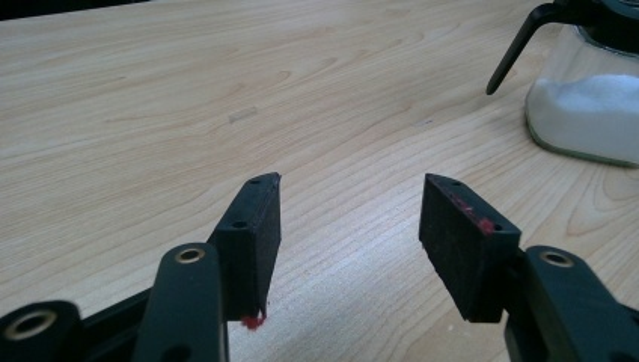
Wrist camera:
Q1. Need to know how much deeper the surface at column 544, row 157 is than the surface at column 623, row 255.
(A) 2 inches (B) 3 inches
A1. (A) 2 inches

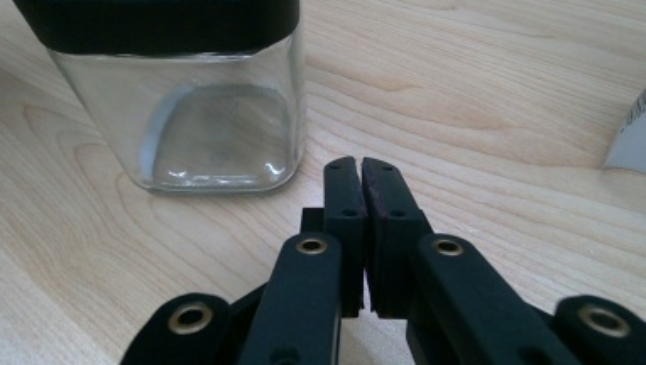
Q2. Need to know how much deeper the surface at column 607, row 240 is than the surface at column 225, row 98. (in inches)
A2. 1 inch.

